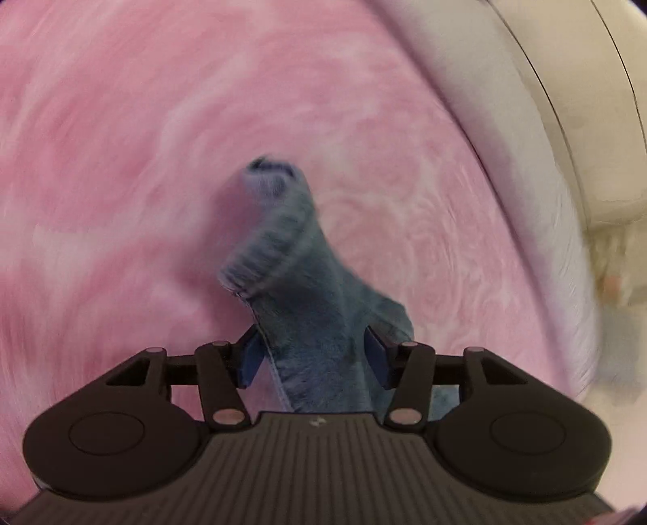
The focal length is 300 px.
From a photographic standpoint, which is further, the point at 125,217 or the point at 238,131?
the point at 238,131

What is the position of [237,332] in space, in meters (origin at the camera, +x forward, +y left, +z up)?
(0.142, 0.042, -0.035)

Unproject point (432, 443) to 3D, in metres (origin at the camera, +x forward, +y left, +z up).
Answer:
(0.053, -0.023, -0.039)

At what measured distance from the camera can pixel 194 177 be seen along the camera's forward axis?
0.147m

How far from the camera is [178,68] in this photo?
14.6cm

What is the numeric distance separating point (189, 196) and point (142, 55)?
104 mm

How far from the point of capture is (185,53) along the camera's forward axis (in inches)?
5.90

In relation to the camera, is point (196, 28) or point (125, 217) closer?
point (125, 217)

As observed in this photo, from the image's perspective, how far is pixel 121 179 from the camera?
12.0 centimetres

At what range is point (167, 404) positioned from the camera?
60mm

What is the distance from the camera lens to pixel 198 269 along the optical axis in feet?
0.462

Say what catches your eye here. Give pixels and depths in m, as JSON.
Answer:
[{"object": "pink rose-patterned blanket", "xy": [121, 162], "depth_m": 0.121}]

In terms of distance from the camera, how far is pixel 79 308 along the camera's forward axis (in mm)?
98

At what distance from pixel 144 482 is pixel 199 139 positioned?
0.163 metres

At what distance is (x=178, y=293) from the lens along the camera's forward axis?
13.2cm

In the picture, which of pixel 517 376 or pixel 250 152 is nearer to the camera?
pixel 517 376

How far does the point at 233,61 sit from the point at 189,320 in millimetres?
174

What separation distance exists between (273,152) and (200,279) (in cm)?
9.4
